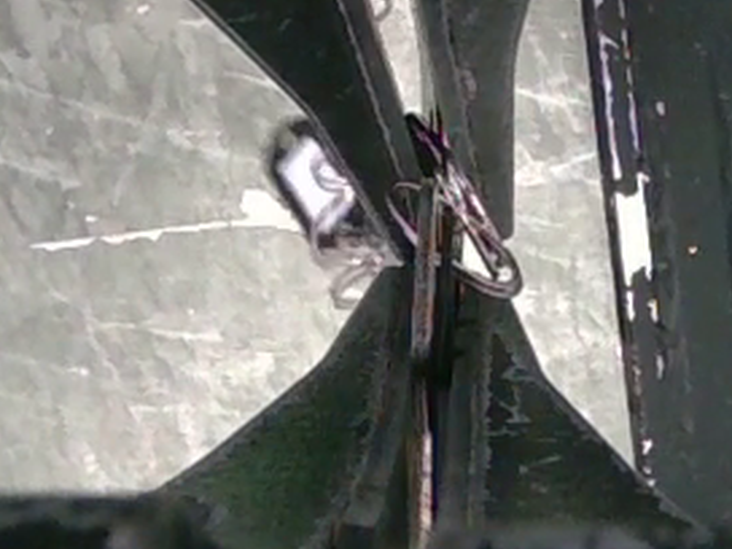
Comparing how far the surface at (222, 106) and the surface at (289, 504) are from the camera, the nearer is the surface at (289, 504).
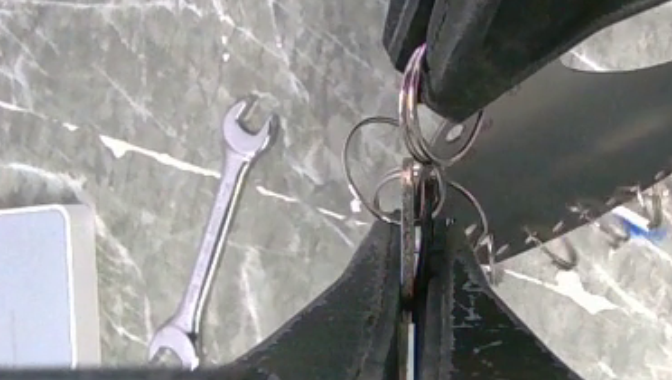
Comparing how far the surface at (11, 20) and the surface at (353, 26) are from the camera, the nearer is the surface at (353, 26).
